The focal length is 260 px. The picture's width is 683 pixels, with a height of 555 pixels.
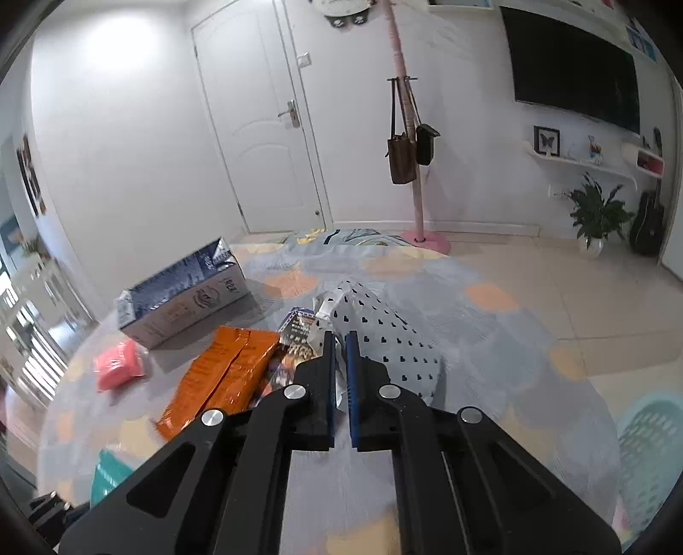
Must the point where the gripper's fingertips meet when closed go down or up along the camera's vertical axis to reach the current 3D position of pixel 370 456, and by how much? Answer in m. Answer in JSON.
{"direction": "down", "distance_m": 0.066}

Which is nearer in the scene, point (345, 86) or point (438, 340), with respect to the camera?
point (438, 340)

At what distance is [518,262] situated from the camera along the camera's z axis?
4.274 ft

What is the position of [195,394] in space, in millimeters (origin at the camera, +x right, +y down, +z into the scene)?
(-101, 81, 149)

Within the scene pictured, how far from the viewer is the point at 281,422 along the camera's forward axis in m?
0.06

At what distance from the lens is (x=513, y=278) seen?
3.975 ft

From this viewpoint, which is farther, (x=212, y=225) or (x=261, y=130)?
(x=212, y=225)

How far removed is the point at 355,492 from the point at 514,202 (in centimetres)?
181.5

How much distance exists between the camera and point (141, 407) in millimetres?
159

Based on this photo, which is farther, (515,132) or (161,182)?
(161,182)

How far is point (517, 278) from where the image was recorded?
3.966ft

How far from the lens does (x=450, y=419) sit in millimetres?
68

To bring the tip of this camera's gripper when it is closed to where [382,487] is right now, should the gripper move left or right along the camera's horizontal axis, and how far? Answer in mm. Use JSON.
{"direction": "right", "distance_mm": 22}

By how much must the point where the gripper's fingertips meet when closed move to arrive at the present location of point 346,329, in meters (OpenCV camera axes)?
(0.002, -0.010, 0.006)

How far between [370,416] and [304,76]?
6.110 ft

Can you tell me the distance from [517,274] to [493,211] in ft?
1.62

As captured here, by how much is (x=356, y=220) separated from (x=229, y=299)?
174.3cm

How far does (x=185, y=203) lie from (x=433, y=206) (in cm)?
180.8

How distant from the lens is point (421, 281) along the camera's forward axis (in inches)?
9.12

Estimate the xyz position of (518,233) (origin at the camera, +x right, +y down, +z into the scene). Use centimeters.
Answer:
(121.7, -30.1, 149.9)

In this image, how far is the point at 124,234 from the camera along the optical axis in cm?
125.0

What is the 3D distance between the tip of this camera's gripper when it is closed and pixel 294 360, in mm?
51

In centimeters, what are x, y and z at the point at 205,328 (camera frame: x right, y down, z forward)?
(-13.1, 4.9, 22.7)

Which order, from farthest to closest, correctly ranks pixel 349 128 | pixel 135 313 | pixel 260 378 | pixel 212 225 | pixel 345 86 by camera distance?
pixel 212 225, pixel 349 128, pixel 345 86, pixel 135 313, pixel 260 378

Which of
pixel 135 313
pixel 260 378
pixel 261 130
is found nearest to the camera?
pixel 260 378

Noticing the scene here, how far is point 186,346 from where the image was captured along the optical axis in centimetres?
21.1

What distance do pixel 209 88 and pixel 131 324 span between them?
2.25m
